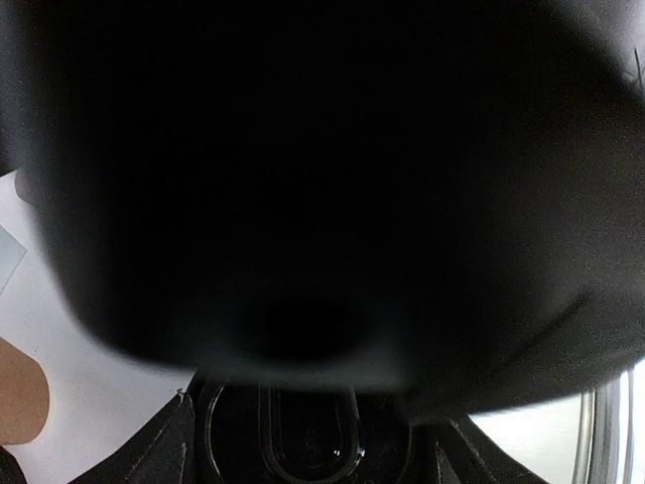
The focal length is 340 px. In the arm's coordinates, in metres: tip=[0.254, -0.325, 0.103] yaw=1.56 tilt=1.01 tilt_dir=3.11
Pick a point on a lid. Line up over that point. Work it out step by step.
Lid: at (302, 434)
Spot straight below the gripper: (311, 414)
Offset right in the image ≈ -0.003 m
Offset up in the image ≈ -0.006 m
Image right, in the arm's axes = (cos(yaw), sin(yaw)) = (cos(1.56), sin(1.56)) = (0.011, 1.000)
Image up, in the arm's axes = (-sin(yaw), cos(yaw)) = (-1.000, 0.011)
Move = offset right * image right + offset up * image up = -0.003 * (0.011, 1.000) + (-0.006) * (-1.000, 0.011) = (0.006, -0.003) m
New position = tip + move = (0.254, -0.325) + (0.006, -0.003) = (0.260, -0.328) m
Length of the move = sqrt(0.006^2 + (-0.003)^2) = 0.007 m
Lined up to begin with (within 0.02 m)? 0.007 < 0.02, so yes
